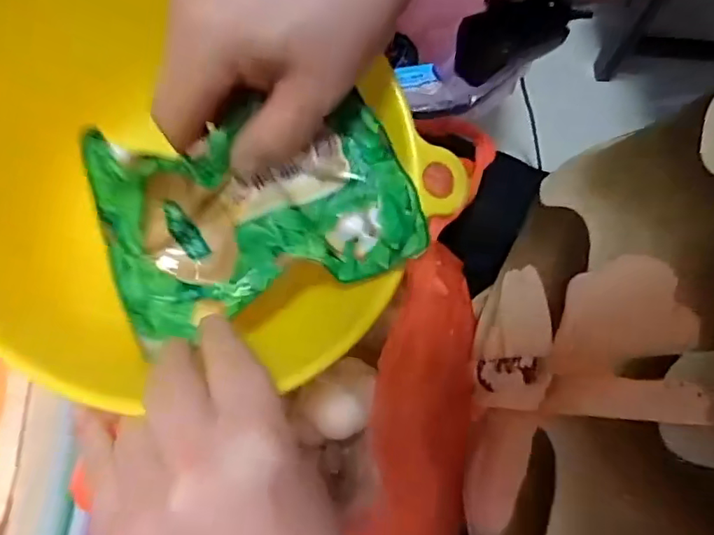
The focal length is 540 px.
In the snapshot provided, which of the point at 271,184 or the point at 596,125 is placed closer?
the point at 271,184

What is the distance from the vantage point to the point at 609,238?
23.4cm

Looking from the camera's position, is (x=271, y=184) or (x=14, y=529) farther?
(x=14, y=529)

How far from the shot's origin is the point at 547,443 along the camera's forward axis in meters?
0.247

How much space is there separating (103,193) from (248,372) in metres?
0.126

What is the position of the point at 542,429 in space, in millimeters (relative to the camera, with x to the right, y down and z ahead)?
(86, 75, 251)

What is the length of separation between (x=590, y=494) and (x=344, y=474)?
0.173m

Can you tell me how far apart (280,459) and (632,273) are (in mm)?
156

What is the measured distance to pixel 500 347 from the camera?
0.294 m

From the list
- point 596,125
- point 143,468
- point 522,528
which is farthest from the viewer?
point 596,125

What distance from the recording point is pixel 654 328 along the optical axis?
21.0 centimetres

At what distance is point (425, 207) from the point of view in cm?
26.3

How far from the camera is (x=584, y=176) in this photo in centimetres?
26.0

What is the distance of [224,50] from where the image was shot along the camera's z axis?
0.648 ft

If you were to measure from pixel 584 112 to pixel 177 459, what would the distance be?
88.1 centimetres

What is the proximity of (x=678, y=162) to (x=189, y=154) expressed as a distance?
199mm

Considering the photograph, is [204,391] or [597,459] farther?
[597,459]

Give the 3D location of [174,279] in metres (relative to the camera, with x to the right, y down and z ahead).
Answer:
(-0.090, 0.006, 0.268)

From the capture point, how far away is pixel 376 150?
0.835ft

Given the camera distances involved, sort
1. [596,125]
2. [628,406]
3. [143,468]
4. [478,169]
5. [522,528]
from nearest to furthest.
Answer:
[143,468], [628,406], [522,528], [478,169], [596,125]

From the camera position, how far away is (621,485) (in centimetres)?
20.4

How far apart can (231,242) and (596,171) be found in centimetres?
17.7

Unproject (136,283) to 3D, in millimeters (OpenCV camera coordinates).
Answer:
(-109, 8, 268)
